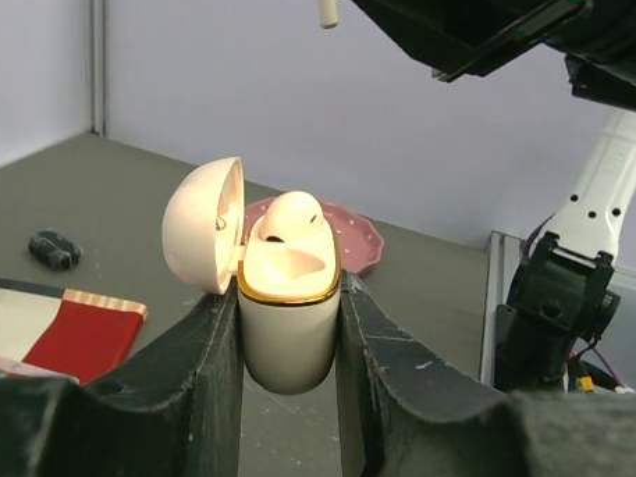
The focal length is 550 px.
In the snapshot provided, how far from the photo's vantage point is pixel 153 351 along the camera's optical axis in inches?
3.62

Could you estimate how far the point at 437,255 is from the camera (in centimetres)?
78.2

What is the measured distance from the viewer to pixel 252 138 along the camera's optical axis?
910 millimetres

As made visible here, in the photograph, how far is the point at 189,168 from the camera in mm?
882

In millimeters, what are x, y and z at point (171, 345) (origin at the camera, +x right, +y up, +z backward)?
(-26, -19, -94)

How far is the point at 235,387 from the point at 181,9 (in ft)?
2.843

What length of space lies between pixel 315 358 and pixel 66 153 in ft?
2.785

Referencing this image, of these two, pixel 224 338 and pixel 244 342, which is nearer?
pixel 224 338

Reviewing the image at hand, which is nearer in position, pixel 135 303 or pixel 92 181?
pixel 135 303

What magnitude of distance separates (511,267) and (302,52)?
443 millimetres

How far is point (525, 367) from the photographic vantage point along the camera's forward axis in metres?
0.564

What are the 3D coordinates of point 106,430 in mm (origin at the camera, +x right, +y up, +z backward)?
(-17, -15, -43)

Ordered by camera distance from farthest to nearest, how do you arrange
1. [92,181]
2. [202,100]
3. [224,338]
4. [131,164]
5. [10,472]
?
[202,100], [131,164], [92,181], [224,338], [10,472]

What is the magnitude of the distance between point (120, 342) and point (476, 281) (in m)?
0.460

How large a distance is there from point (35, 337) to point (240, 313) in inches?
17.82

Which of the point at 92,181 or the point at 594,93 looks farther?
the point at 92,181

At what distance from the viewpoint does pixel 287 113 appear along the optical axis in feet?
2.864

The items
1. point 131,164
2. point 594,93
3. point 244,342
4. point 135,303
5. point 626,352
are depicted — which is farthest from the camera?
point 131,164

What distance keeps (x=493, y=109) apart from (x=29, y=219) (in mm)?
649

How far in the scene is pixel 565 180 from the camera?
80.5 centimetres

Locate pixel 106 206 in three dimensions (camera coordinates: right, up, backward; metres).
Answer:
(-0.291, 0.044, -0.731)

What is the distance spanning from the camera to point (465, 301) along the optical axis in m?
0.694

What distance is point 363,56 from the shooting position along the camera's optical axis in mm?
801
